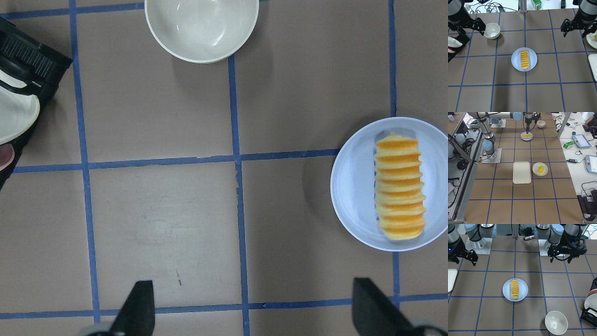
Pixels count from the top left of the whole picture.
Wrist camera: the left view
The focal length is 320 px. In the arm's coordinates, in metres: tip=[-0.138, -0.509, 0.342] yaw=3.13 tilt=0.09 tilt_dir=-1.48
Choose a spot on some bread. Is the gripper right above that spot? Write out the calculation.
Bread: at (399, 187)
Spot straight below the gripper: (238, 200)
Gap right in the picture ≈ 0.227 m
Gap up in the picture ≈ 0.023 m
Picture right, in the arm's axes = (cos(yaw), sin(yaw)) = (cos(3.13), sin(3.13)) = (-1.000, 0.012)
Picture up, in the arm's axes = (-sin(yaw), cos(yaw)) = (-0.012, -1.000)
Move = gap right × picture right + gap up × picture up = 0.227 × (-1.000, 0.012) + 0.023 × (-0.012, -1.000) = (-0.227, -0.020) m
New position = tip + move = (-0.138, -0.509) + (-0.227, -0.020) = (-0.365, -0.529) m
Length of the move = √((-0.227)² + (-0.020)²) = 0.228 m
Lined up (within 0.02 m)? 0.228 ≥ 0.02, so no
